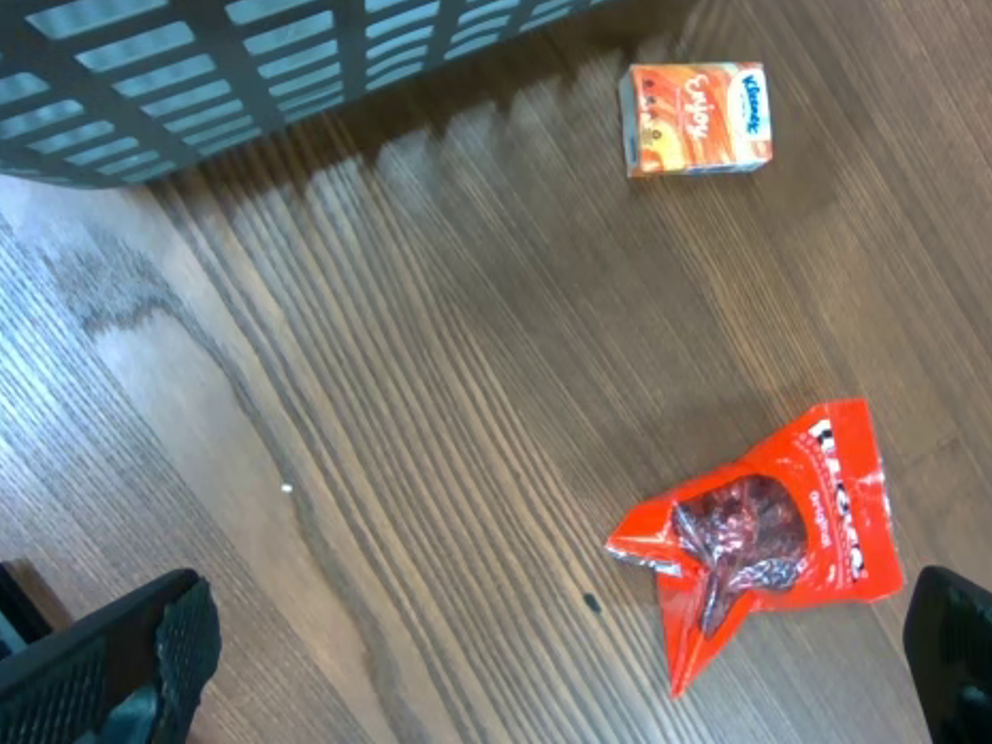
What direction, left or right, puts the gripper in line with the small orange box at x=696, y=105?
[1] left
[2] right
2
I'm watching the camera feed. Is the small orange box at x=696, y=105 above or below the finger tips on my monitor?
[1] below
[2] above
2
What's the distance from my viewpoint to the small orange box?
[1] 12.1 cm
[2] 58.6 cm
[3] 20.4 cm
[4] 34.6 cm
4
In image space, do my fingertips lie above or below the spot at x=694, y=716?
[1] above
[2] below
1
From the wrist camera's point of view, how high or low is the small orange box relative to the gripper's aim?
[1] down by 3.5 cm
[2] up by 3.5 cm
2
